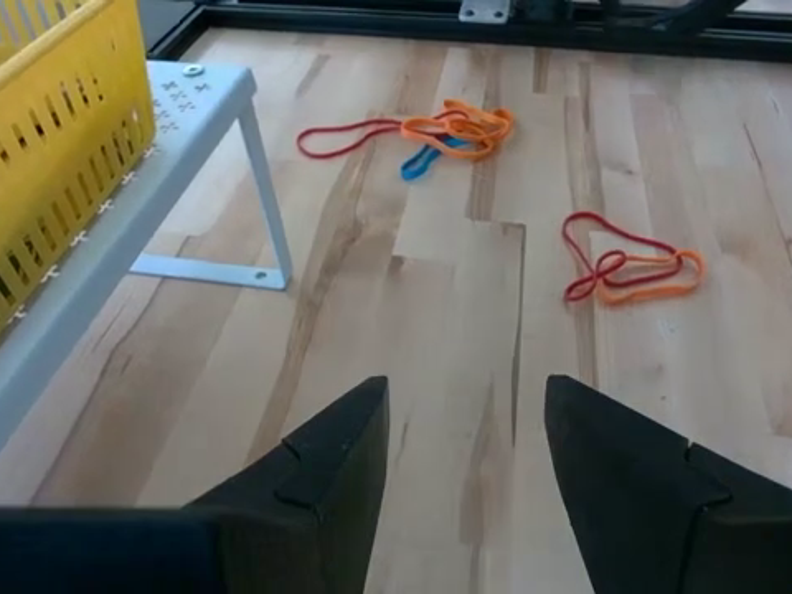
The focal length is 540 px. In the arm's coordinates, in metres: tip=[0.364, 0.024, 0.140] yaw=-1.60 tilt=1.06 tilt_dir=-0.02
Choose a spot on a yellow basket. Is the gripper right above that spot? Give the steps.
Yellow basket: pixel (9, 167)
Going straight down, the gripper lands at: (450, 587)
Offset right in the picture ≈ -0.114 m
Offset up in the picture ≈ 0.054 m
Picture right, in the arm's axes = (cos(yaw), sin(yaw)) = (cos(-1.60), sin(-1.60)) = (-0.029, -1.000)
Picture up, in the arm's axes = (-sin(yaw), cos(yaw)) = (1.000, -0.029)
Move = offset right · picture right + offset up · picture up = -0.114 · (-0.029, -1.000) + 0.054 · (1.000, -0.029) = (0.057, 0.112) m
Target = tip + move = (0.364, 0.024) + (0.057, 0.112) = (0.421, 0.136) m
Length of the move = √(0.057² + 0.112²) = 0.126 m
Lined up (within 0.02 m)? 0.126 ≥ 0.02, so no
